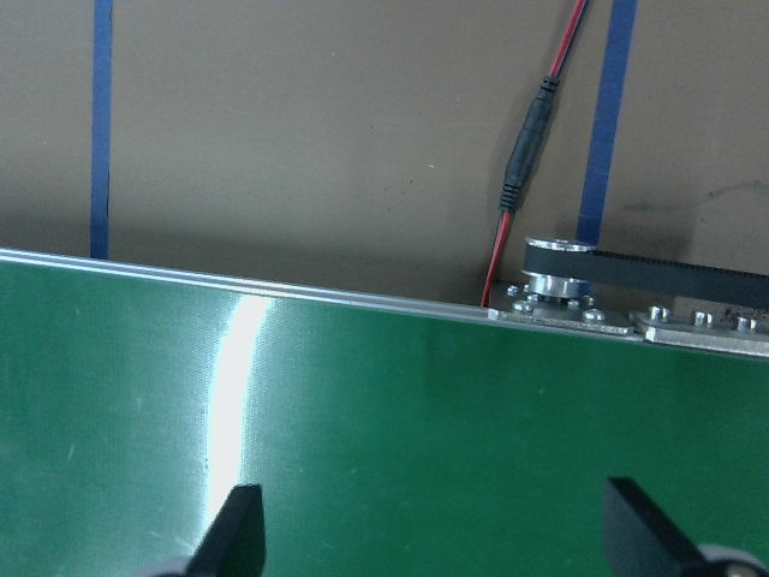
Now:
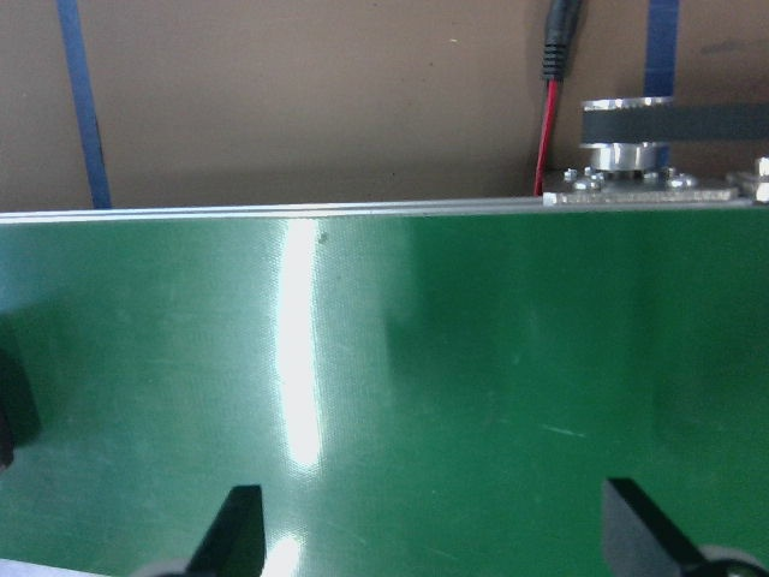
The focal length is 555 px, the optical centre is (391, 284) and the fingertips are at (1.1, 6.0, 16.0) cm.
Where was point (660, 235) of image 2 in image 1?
[572, 353]
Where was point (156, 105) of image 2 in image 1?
[168, 173]
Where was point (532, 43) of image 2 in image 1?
[494, 181]
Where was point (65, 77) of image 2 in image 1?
[87, 135]
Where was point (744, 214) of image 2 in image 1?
[635, 347]
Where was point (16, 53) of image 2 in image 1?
[45, 107]
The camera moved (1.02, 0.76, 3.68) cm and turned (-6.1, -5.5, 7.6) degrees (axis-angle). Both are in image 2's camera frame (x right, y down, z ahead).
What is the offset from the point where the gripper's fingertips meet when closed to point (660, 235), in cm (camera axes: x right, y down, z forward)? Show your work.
Same point in image 1: (572, 353)
Lens distortion: small
With the camera's turn undone = (572, 353) rotated by (6.1, 5.5, -7.6) degrees = (636, 266)
Parallax in y = 266 - 235 = 31 px
Pixels from centre = 266 - 284 = -18 px
Depth = (focal length × move down - pixels from centre × move ahead) / parallax = (555 × 0.76 - (-18) × 3.68) / 31 = (421.8 - (-66.24)) / 31 = 488.04 / 31 = 15.7 cm
Right of the camera = (x - centre x) × depth / focal length = (660 - 391) × 15.7 / 555 = 7.6 cm
Down from the camera = (y - centre y) × depth / focal length = (235 - 284) × 15.7 / 555 = -1.4 cm
From the fingertips = (right, down, depth) - fingertips = (7.6, -1.4, 15.7) - (1.1, 6.0, 16.0) = (6.5, -7.4, -0.3) cm
Would the fingertips close on that exact spot? no
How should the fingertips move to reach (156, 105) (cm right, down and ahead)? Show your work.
Same point in image 1: (168, 173)
Lens distortion: small
With the camera's turn undone = (168, 173) rotated by (6.1, 5.5, -7.6) degrees = (207, 142)
Parallax in x = 207 - 156 = 51 px
Pixels from centre = 207 - 391 = -184 px
Depth = (focal length × move right - pixels from centre × move ahead) / parallax = (555 × 1.02 - (-184) × 3.68) / 51 = (566.1 - (-677.12)) / 51 = 1243.22 / 51 = 24.4 cm
Right of the camera = (x - centre x) × depth / focal length = (156 - 391) × 24.4 / 555 = -10.3 cm
Down from the camera = (y - centre y) × depth / focal length = (105 - 284) × 24.4 / 555 = -7.9 cm
From the fingertips = (right, down, depth) - fingertips = (-10.3, -7.9, 24.4) - (1.1, 6.0, 16.0) = (-11.4, -13.9, 8.4) cm
Would the fingertips close on that exact spot? no
